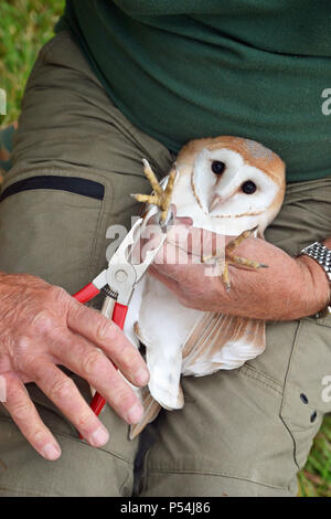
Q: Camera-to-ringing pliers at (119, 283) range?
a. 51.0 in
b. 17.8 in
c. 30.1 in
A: c
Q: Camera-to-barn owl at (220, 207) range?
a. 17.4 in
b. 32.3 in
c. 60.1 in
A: b
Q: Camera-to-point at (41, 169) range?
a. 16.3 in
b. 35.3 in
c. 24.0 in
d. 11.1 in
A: b
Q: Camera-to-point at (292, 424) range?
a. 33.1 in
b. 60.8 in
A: a
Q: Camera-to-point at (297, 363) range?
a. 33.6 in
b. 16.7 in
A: a
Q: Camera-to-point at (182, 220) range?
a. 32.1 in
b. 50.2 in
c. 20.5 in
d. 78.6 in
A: a
